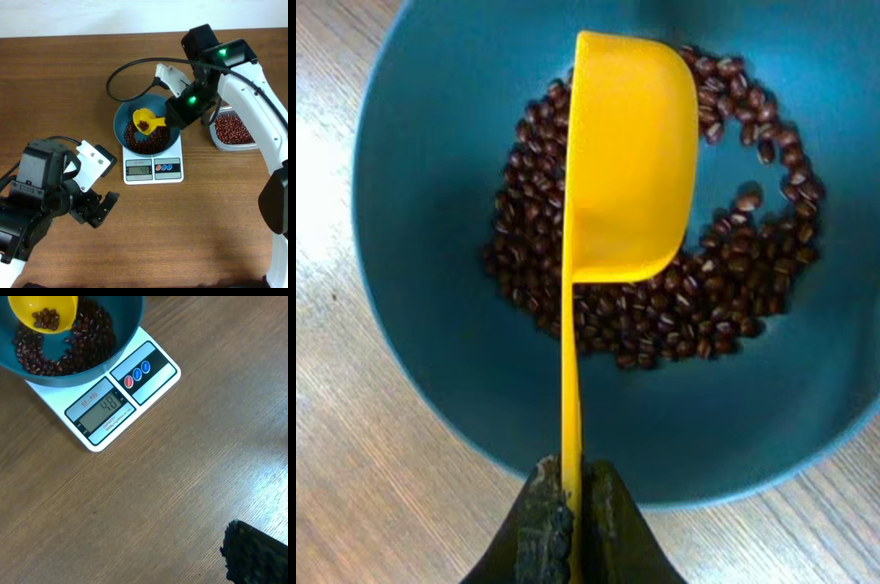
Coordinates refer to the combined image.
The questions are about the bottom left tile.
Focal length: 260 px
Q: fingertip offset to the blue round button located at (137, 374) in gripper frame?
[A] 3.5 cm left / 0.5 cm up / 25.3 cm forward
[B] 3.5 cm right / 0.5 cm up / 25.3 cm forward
B
